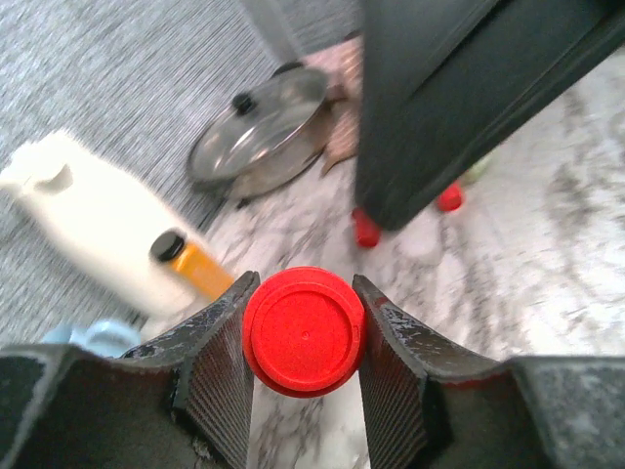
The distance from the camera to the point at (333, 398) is 13.0 inches.
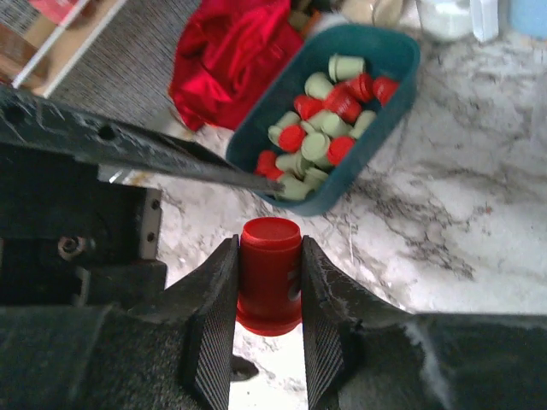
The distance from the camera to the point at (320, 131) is 16.4 inches.
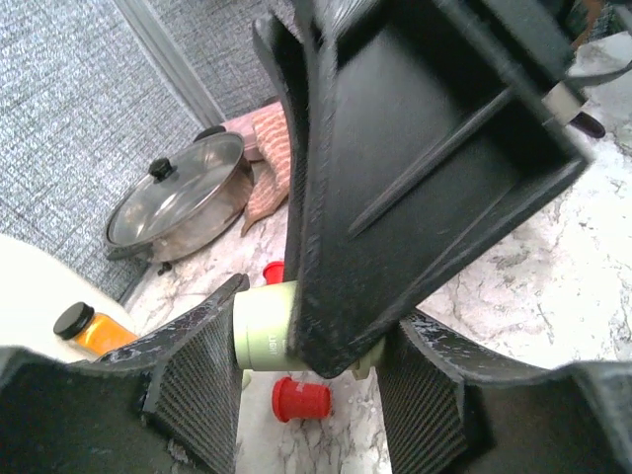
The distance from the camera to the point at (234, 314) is 4.6 inches.
